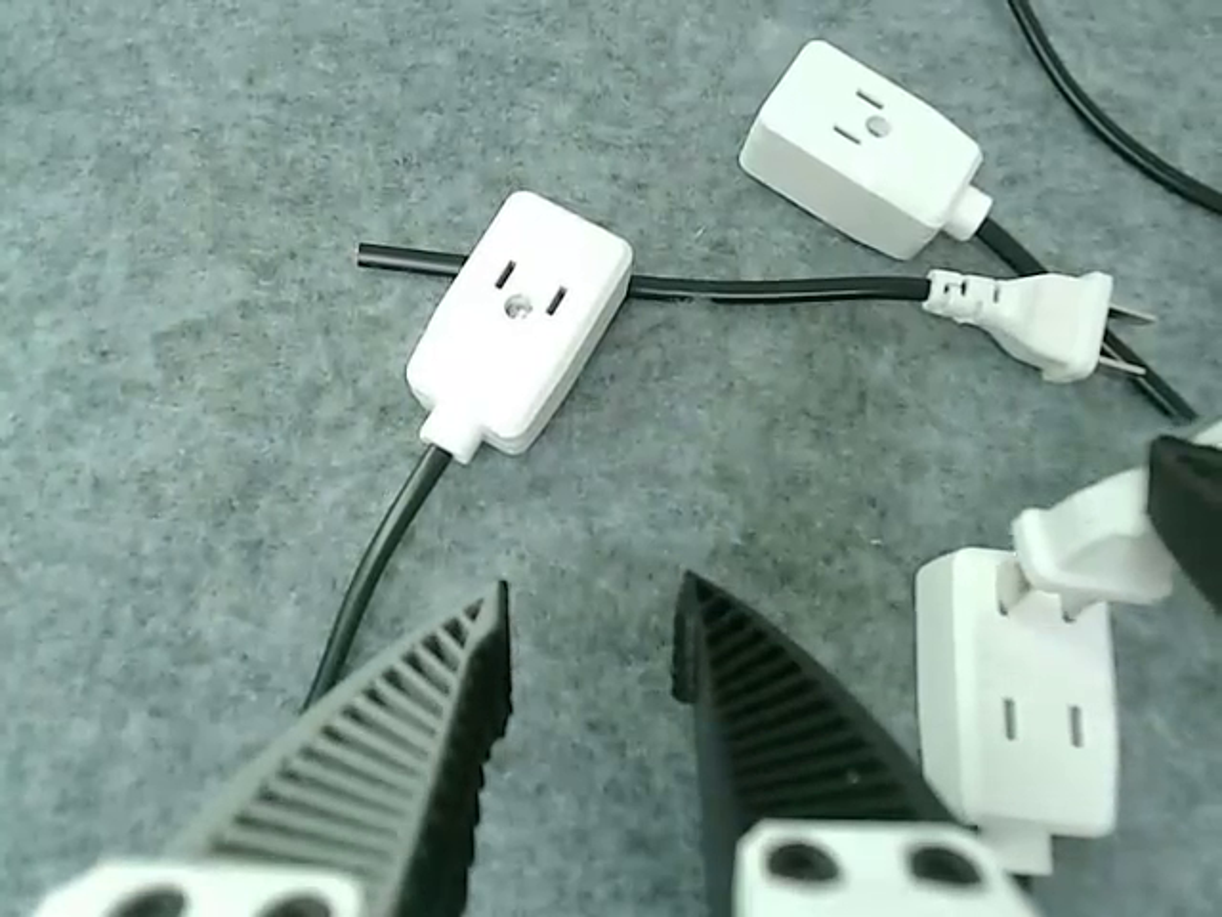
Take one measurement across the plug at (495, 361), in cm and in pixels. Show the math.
True size: about 4.9 cm
Edges: (444, 448), (580, 218)
Size in the image = sqrt((580 - 444)^2 + (448 - 218)^2) = 267 px
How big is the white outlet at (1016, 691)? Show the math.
True size: about 5.2 cm
Edges: (1012, 555), (1023, 872)
Size in the image = sqrt((1023 - 1012)^2 + (872 - 555)^2) = 317 px
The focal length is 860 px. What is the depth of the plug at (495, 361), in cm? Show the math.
Depth = focal length * true size / size in the image = 860 * 4.9 / 267 = 15.8 cm
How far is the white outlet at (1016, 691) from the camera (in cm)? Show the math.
Depth = focal length * true size / size in the image = 860 * 5.2 / 317 = 14.1 cm
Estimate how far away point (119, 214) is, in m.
0.172
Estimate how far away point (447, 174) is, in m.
0.179
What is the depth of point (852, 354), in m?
0.175
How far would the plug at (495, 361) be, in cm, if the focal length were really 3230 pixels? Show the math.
Depth = focal length * true size / size in the image = 3230 * 4.9 / 267 = 59.3 cm
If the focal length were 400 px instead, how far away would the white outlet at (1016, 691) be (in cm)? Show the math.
Depth = focal length * true size / size in the image = 400 * 5.2 / 317 = 6.6 cm
